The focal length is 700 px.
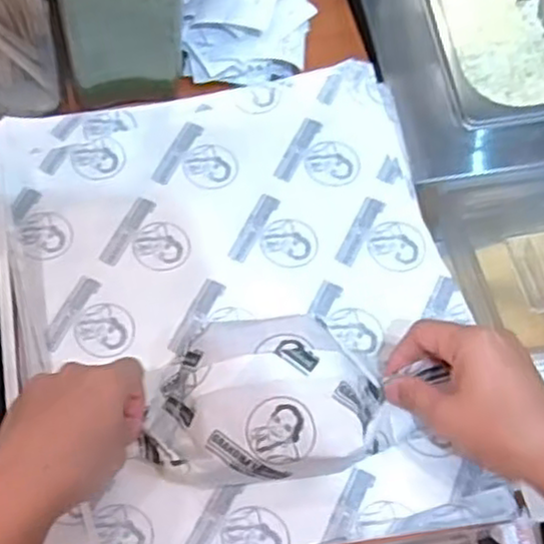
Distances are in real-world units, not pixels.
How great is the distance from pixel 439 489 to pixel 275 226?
219mm

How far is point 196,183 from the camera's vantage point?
1.807 feet

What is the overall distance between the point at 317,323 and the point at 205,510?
5.52 inches

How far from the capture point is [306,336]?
449 millimetres

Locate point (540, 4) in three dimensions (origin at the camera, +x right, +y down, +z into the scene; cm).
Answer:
(24.6, -24.4, 77.1)

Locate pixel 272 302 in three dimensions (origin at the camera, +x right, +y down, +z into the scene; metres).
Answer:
(-0.003, 0.025, 0.508)

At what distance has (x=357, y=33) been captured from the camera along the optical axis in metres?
0.662

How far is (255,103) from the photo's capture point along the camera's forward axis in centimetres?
59.6

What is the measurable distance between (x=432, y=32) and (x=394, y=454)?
373 mm

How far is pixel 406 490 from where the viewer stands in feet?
1.456

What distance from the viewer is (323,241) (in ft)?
1.762

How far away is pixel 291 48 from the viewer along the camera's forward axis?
61.1 centimetres

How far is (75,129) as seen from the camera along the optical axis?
1.858 ft

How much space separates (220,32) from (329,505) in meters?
0.379

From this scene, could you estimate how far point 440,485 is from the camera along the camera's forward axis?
17.68 inches

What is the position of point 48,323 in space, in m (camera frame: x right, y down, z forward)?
(-0.158, 0.037, 0.475)

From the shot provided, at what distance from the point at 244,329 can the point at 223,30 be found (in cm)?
26.6
